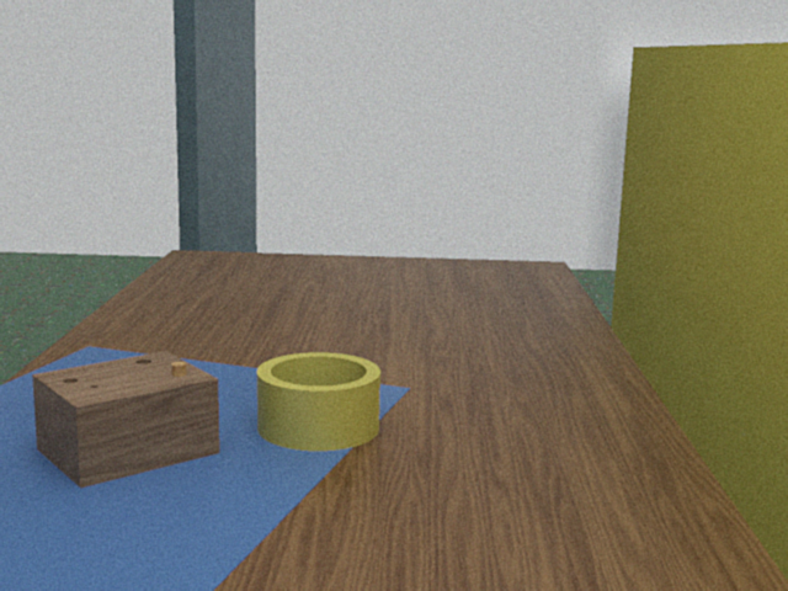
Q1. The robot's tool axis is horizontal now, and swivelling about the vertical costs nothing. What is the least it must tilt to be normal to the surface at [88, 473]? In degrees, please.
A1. Around 0 deg

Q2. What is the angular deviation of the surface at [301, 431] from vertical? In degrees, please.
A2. Around 0 deg

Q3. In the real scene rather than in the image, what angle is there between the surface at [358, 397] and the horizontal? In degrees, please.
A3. Around 90 deg

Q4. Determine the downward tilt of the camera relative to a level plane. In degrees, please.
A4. Around 14 deg

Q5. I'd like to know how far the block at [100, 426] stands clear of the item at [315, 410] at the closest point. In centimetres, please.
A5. Around 4.1 cm

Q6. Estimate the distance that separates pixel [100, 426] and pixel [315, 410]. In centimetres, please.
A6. Around 15.6 cm

